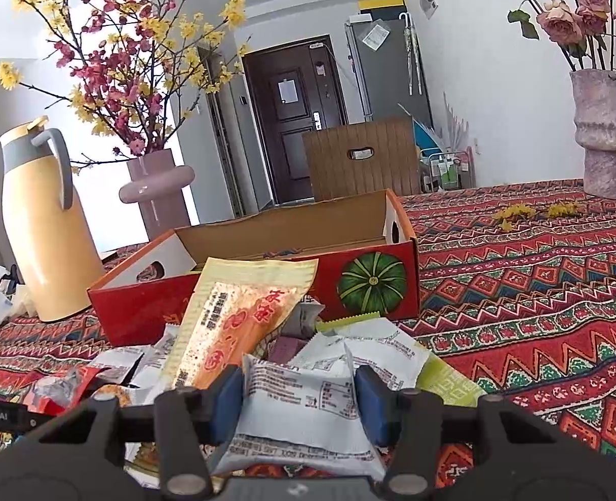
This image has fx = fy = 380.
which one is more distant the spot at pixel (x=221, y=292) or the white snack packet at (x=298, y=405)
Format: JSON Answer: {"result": "spot at pixel (x=221, y=292)"}
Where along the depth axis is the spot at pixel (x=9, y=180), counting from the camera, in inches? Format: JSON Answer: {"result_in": 16.9}
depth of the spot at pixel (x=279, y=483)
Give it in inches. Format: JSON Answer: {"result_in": 2.1}
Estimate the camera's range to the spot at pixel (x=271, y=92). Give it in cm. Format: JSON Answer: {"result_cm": 455.7}
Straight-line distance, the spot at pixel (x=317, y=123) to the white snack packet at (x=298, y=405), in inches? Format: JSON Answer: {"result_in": 191.8}
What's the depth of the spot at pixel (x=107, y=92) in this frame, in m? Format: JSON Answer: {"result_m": 0.514}
